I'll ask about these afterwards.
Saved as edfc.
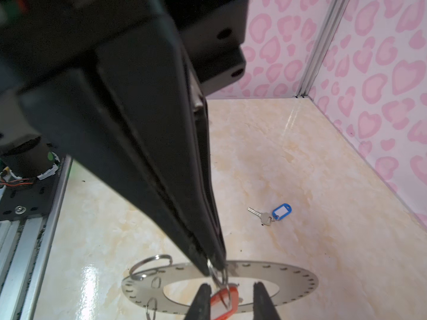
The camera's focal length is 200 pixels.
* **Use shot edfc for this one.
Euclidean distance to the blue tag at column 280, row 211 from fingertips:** 0.328 m.
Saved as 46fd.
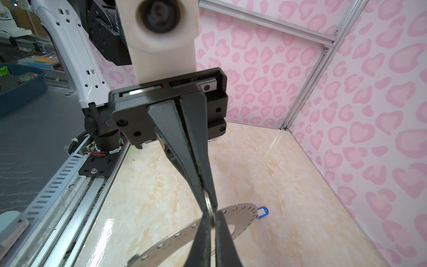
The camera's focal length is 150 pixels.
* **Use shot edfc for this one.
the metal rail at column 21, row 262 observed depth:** 0.288 m.
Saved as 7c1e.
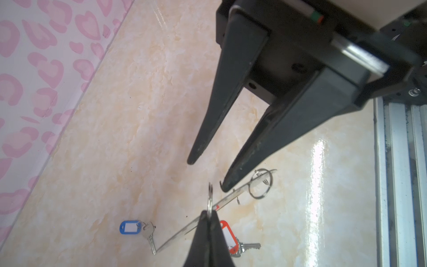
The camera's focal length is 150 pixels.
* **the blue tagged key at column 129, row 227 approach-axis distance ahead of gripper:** 0.128 m.
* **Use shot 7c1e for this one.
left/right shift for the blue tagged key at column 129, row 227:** 0.153 m to the left.
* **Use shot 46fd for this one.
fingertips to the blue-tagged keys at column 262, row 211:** 0.376 m.
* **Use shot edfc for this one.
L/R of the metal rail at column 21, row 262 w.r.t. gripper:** Left.
